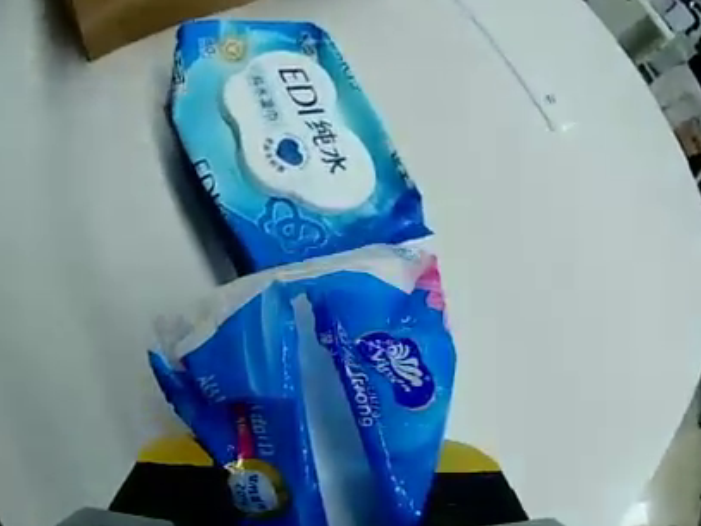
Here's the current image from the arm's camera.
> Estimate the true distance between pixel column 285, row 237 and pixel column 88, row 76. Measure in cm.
Around 20.2 centimetres
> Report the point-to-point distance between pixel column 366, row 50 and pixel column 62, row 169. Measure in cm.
Around 24.7 centimetres
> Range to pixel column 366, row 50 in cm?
Around 26.8 centimetres
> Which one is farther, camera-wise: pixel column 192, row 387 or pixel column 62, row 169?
Pixel column 62, row 169
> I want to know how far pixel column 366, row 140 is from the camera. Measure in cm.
Around 19.9 centimetres
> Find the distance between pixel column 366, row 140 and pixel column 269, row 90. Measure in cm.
Around 6.1 centimetres
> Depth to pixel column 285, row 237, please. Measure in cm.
Around 16.5 centimetres
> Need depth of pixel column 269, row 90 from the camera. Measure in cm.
Around 17.9 centimetres
